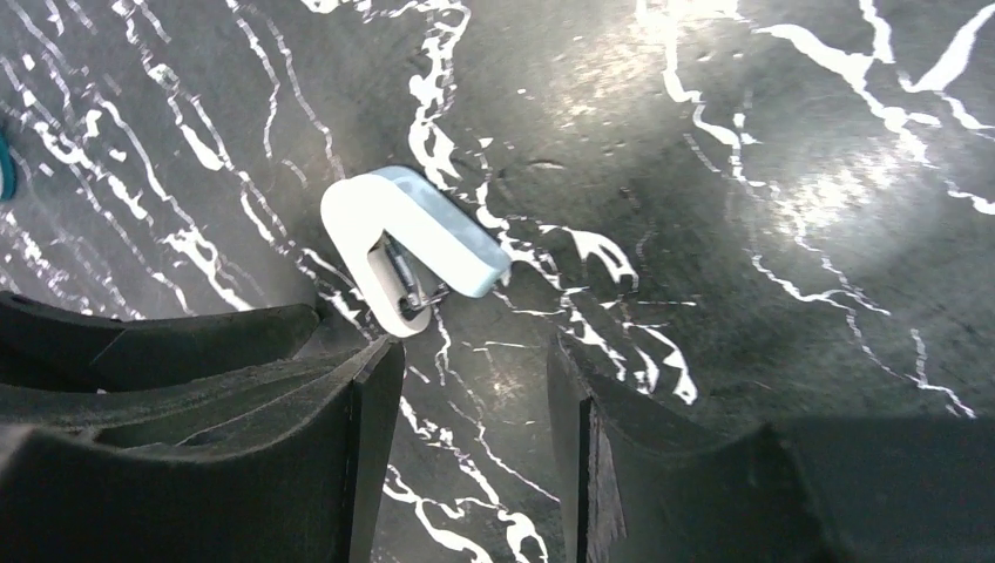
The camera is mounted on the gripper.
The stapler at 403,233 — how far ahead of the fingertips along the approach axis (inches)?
2.0 in
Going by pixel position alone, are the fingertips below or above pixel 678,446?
Above
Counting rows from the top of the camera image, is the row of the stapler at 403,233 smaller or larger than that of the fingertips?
Smaller
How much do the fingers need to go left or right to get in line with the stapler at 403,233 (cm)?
Left by 2.6 cm
